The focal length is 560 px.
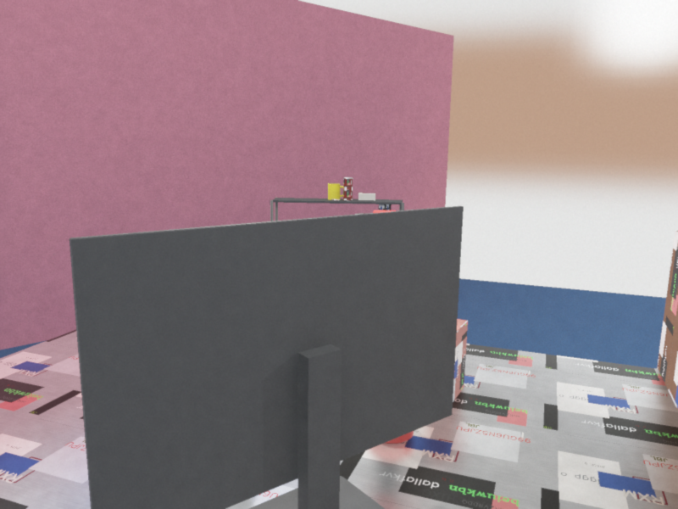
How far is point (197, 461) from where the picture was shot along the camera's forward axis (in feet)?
2.252

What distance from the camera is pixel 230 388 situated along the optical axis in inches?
27.47

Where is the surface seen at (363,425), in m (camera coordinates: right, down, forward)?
(0.037, 0.258, 0.852)

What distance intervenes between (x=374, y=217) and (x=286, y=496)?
0.460 metres

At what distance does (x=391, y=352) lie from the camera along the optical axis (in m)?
0.865

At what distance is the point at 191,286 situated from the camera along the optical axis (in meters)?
0.645

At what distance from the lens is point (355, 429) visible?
2.766 ft

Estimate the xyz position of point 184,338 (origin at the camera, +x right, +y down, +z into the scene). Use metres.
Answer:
(-0.178, 0.096, 0.649)

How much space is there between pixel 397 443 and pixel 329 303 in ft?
1.401

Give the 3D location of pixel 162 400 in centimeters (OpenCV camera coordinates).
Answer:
(-20.3, 16.8, 64.5)

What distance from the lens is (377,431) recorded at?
0.873 meters

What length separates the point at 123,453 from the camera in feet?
2.056

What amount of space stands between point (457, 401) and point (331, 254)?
0.639 meters

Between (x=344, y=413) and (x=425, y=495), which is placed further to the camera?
(x=425, y=495)

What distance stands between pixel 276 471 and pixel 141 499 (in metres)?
0.184

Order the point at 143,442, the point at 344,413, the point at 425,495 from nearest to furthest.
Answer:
the point at 143,442
the point at 344,413
the point at 425,495

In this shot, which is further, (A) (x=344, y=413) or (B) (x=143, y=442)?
(A) (x=344, y=413)

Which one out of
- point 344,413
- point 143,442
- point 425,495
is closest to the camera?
point 143,442

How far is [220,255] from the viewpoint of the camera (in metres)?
0.661

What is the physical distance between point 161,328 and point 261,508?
38.4cm

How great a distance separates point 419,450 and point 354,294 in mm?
409

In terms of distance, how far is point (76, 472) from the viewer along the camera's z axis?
0.959 m

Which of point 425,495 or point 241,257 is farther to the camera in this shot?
point 425,495
